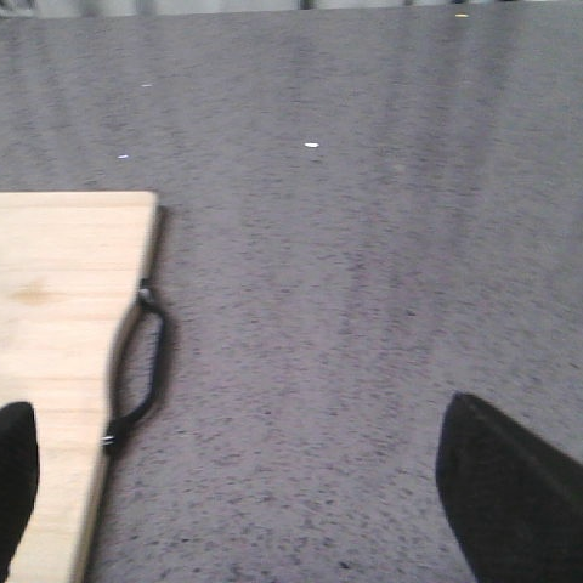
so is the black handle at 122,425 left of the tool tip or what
Yep
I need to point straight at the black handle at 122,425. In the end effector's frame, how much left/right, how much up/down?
6.2 centimeters left and 10.6 centimeters down
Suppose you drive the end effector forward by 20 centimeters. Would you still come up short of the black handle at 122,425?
Nope
